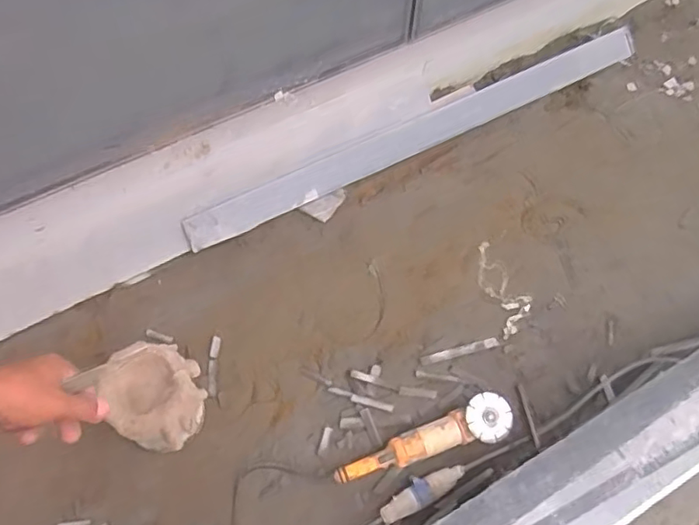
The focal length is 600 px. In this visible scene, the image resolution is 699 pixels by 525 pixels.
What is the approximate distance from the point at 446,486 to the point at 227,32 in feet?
4.090

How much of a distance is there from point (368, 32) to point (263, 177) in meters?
0.524

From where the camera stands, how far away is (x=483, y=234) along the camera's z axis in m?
1.600

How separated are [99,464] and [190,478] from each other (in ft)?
0.637

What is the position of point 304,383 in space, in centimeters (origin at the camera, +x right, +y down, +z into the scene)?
(-10.5, 28.0, 138.0)

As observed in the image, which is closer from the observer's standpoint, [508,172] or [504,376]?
[504,376]

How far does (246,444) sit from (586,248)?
1.011m

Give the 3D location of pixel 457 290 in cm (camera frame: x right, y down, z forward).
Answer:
(27.4, 7.2, 151.7)

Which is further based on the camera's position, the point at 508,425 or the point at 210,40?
the point at 210,40

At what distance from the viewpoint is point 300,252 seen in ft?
5.058

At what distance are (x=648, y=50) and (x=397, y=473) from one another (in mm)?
1648

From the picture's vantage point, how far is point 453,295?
1.510 meters

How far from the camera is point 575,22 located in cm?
192.6

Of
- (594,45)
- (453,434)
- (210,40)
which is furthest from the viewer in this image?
(594,45)

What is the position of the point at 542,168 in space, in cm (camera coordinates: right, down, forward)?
(55.7, -27.0, 171.7)

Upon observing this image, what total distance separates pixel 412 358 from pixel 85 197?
0.856 m

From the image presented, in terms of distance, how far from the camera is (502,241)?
159.8 cm

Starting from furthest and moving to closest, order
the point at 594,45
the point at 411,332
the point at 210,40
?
1. the point at 594,45
2. the point at 210,40
3. the point at 411,332

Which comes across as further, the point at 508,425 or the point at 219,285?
the point at 219,285

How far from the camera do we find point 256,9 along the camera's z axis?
5.025ft

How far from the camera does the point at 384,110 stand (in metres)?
1.656

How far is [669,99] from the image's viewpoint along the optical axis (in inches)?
73.22

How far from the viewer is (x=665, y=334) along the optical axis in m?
1.472
